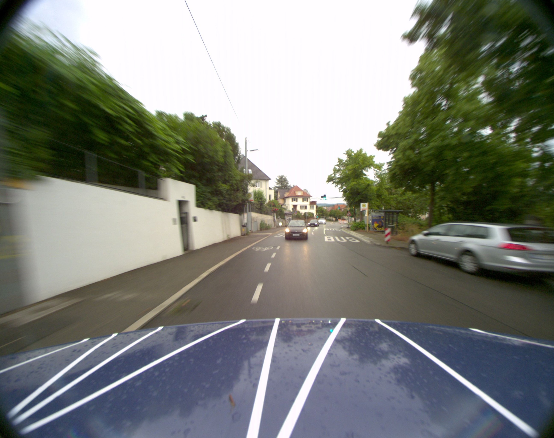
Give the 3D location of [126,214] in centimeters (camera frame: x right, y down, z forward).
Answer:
(-426, -20, 546)

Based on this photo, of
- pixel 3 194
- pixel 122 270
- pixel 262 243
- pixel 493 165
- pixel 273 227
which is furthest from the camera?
pixel 273 227

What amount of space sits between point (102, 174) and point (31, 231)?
13.6 ft

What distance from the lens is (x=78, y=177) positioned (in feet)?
19.4

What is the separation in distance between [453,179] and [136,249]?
13091mm

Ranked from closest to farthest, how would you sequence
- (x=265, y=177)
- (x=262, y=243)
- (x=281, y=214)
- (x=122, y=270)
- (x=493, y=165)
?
(x=122, y=270)
(x=493, y=165)
(x=262, y=243)
(x=281, y=214)
(x=265, y=177)

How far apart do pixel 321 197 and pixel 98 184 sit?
3497 cm

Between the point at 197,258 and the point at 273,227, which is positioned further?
the point at 273,227

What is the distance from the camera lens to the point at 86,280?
4.22m

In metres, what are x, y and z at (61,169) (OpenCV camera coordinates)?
(-6.07, -1.43, 5.45)

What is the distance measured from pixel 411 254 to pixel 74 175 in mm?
12185

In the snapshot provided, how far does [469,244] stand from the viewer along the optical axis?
5455 millimetres

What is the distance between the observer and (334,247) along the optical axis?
11.2 metres

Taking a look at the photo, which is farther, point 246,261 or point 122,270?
point 246,261

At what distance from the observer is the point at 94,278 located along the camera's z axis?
173 inches

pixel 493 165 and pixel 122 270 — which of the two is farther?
pixel 493 165

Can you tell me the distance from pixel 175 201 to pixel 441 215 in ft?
71.3

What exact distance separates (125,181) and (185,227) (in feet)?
9.28

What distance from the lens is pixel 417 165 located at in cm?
1175

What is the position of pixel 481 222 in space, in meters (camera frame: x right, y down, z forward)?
(12.68, 0.10, 12.16)

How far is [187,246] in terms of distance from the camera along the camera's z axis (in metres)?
8.88

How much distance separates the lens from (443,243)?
6358 mm

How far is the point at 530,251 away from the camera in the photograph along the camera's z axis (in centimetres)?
438
